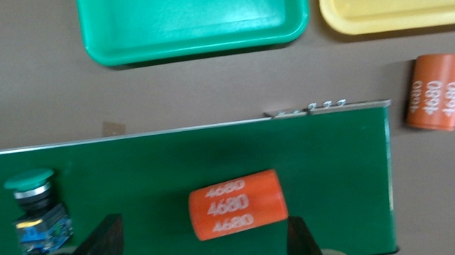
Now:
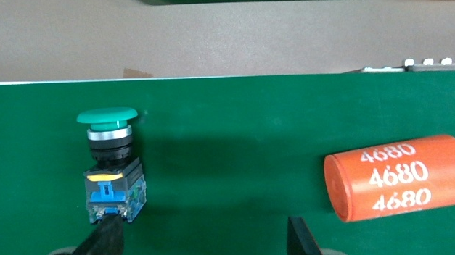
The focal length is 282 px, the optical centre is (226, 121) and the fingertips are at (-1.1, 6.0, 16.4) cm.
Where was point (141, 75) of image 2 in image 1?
[116, 126]
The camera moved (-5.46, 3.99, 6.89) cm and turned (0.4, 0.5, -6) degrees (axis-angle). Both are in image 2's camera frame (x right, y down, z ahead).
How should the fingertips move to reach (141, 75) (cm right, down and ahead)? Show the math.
Match in image 1: (116, 126)
Lens distortion: small
With the camera's turn undone = (116, 126) rotated by (-0.4, -0.5, 6) degrees = (113, 116)
Parallax in y = 116 - 75 = 41 px
Pixels from centre = 116 - 121 = -5 px
Depth = (focal length * move down - pixels from centre * move ahead) / parallax = (282 * 3.99 - (-5) * 6.89) / 41 = (1125.18 - (-34.45)) / 41 = 1159.63 / 41 = 28.3 cm
Right of the camera = (x - centre x) * depth / focal length = (141 - 226) * 28.3 / 282 = -8.5 cm
Down from the camera = (y - centre y) * depth / focal length = (75 - 121) * 28.3 / 282 = -4.6 cm
From the fingertips = (right, down, depth) - fingertips = (-8.5, -4.6, 28.3) - (-1.1, 6.0, 16.4) = (-7.4, -10.6, 11.9) cm
Between the fingers? no
